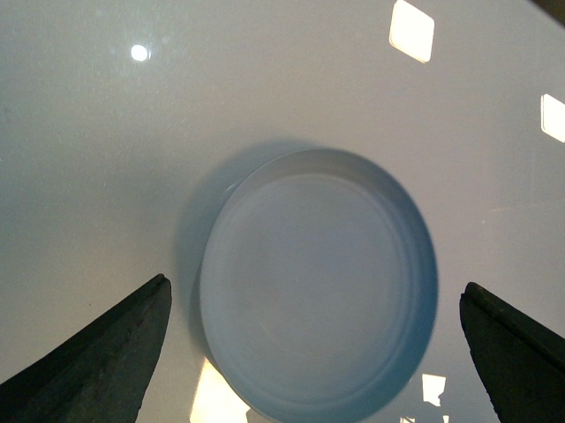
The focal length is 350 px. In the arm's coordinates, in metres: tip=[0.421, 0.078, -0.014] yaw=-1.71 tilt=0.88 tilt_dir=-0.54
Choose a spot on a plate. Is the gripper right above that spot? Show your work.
Plate: at (319, 278)
Spot straight below the gripper: (191, 300)
Offset right in the image ≈ 0.097 m
Offset up in the image ≈ 0.021 m
Image right, in the arm's axes = (cos(yaw), sin(yaw)) = (cos(-1.71), sin(-1.71)) = (-0.139, -0.990)
Image up, in the arm's axes = (-sin(yaw), cos(yaw)) = (0.990, -0.139)
Move = offset right * image right + offset up * image up = 0.097 * (-0.139, -0.990) + 0.021 * (0.990, -0.139) = (0.007, -0.099) m
Goal = tip + move = (0.421, 0.078) + (0.007, -0.099) = (0.428, -0.021) m
Length of the move = sqrt(0.007^2 + (-0.099)^2) = 0.099 m
Lined up (within 0.02 m)? 0.099 >= 0.02, so no
